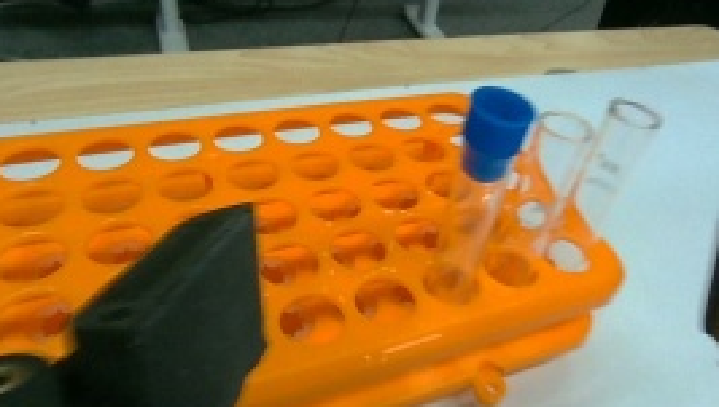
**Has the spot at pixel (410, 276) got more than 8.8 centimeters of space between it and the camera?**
Yes.

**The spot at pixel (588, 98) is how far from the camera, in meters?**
~0.382 meters.

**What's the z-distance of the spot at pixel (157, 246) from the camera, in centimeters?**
~8.3 centimeters.

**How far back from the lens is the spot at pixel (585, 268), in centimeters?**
~19.3 centimeters.

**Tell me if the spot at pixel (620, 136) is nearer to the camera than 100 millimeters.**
No.

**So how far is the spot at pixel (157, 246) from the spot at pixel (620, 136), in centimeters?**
~13.3 centimeters.

